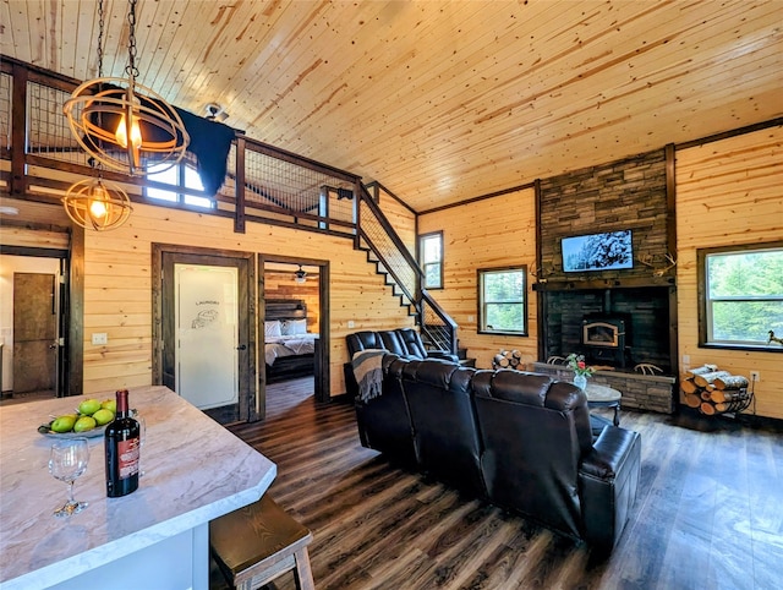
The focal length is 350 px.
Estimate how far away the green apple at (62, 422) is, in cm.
150.3
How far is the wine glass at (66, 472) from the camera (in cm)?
101.7
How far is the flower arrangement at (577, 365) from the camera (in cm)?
360.5
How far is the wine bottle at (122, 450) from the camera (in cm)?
104.7
